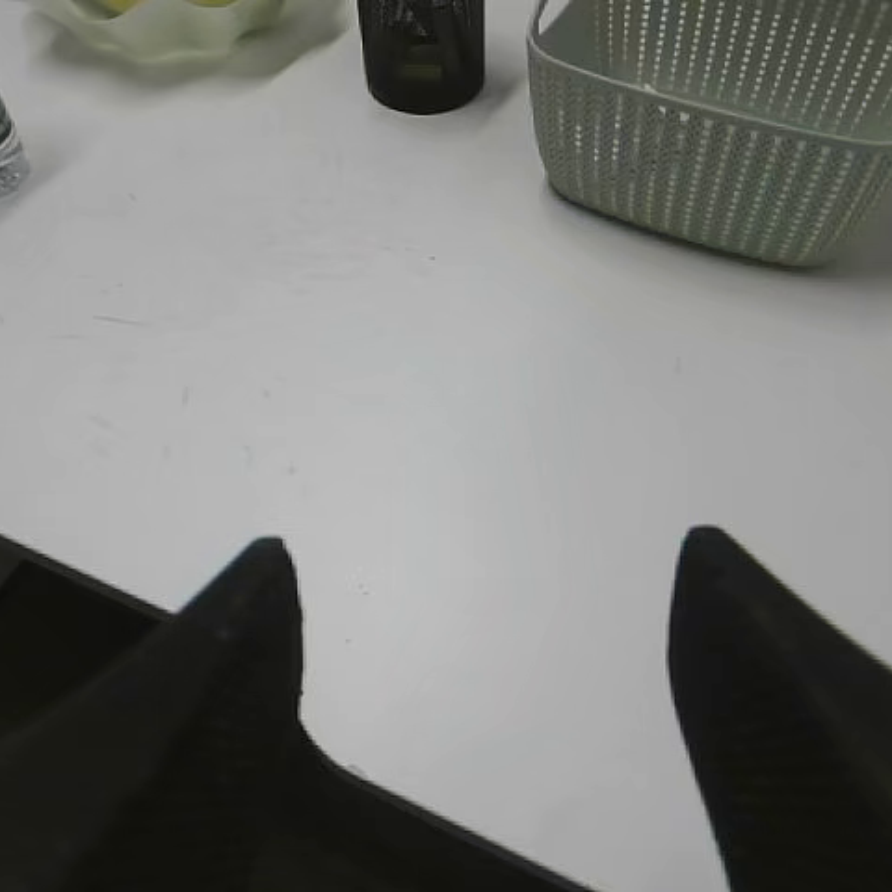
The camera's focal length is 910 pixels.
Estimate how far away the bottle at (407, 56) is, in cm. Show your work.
Actual size ≈ 7.3 cm
Endpoints: (365, 56), (484, 56)
Apparent size = 484 - 365 = 119 px
Depth = focal length * actual size / apparent size = 910 * 7.3 / 119 = 55.8 cm
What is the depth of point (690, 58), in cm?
56.5
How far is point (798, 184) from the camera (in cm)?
43.5
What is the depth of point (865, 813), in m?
0.068
